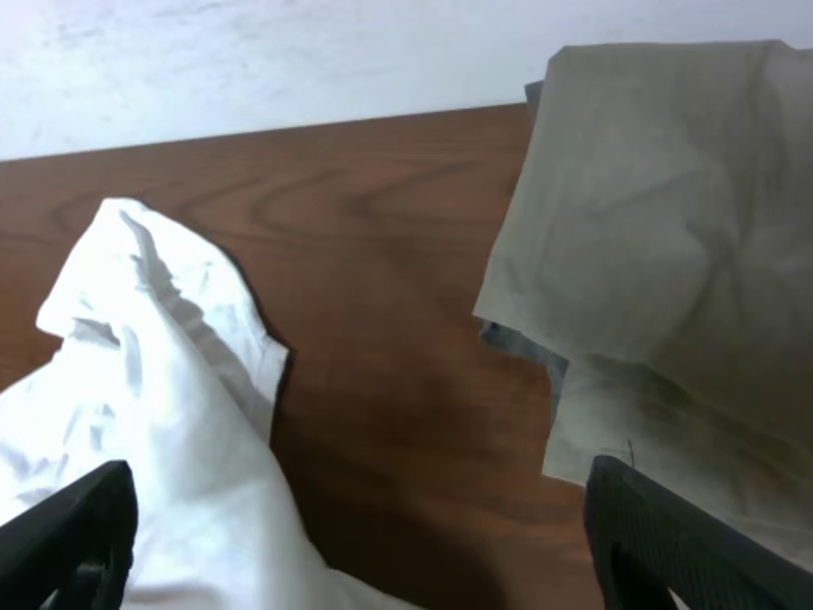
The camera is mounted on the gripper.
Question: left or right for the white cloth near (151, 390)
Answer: Left

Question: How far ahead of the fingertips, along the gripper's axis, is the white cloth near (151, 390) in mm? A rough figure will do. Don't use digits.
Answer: Three hundred millimetres

